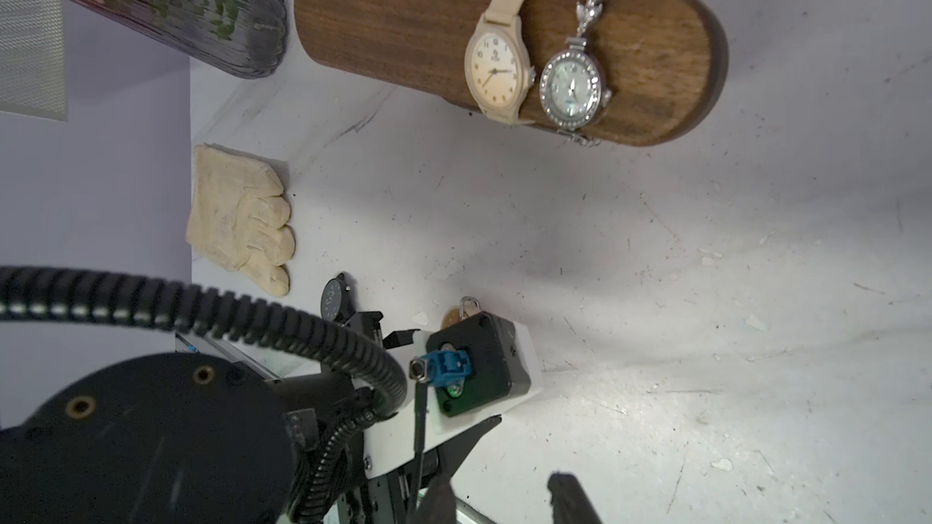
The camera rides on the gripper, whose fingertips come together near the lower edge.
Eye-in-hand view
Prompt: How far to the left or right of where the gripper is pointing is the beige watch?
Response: 0.3 centimetres left.

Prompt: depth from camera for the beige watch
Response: 16.3 centimetres.

